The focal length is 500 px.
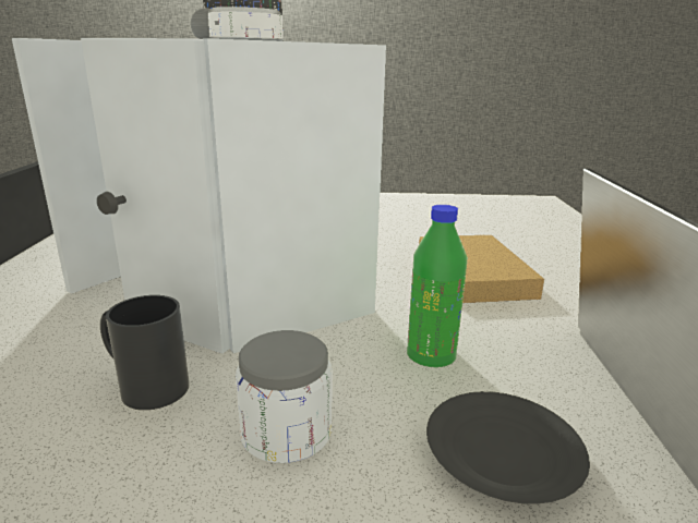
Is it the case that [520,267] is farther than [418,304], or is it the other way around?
[520,267]

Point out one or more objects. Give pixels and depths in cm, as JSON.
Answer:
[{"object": "jar", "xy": [284, 396], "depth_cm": 42.7}, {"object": "can", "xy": [245, 23], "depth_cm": 55.7}, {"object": "bottle", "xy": [437, 291], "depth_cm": 56.7}]

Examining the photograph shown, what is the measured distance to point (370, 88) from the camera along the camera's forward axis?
60.5cm

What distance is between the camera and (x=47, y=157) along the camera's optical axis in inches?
27.39

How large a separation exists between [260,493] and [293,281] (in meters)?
0.272

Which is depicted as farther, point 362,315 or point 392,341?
point 362,315

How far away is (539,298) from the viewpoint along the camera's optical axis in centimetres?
78.0

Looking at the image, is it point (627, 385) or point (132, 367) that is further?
point (627, 385)

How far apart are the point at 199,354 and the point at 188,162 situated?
23.6 centimetres

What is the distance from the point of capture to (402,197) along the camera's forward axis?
1338mm

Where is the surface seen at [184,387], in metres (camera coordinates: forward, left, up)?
(0.549, 0.178, -0.137)

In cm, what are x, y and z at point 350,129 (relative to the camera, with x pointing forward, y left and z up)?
(60.9, -0.2, 16.1)

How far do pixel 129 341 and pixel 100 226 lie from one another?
35.9 centimetres

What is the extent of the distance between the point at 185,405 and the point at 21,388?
0.623 feet

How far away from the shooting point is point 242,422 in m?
0.458

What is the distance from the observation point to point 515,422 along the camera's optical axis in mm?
506

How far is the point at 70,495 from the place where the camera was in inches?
16.68

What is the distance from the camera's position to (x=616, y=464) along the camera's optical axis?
463 millimetres
